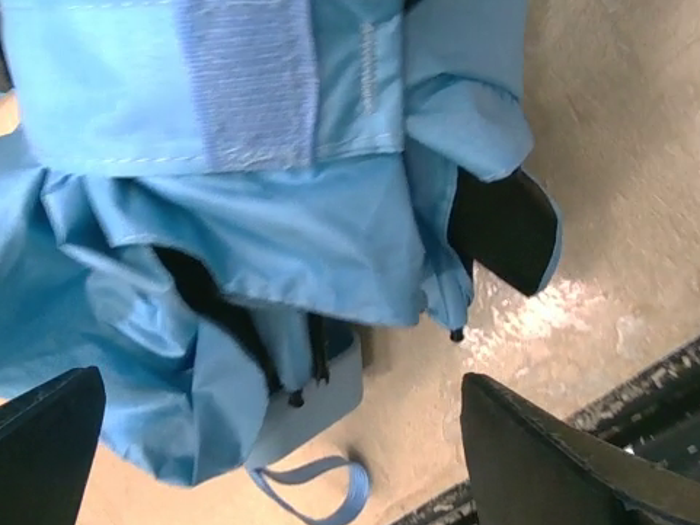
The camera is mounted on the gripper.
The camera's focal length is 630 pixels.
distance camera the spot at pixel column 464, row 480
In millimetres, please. 221 mm
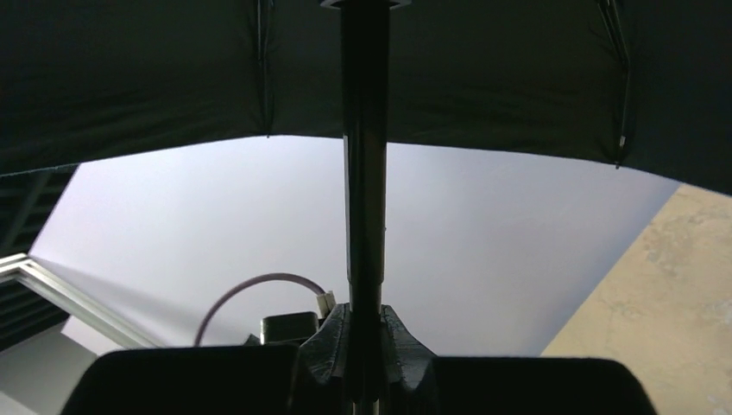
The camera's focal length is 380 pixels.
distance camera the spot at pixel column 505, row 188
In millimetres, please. 680 mm
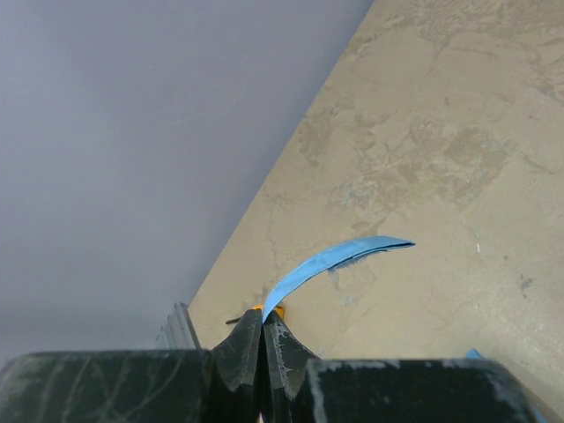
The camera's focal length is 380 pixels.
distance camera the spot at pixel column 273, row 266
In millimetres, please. 598 mm
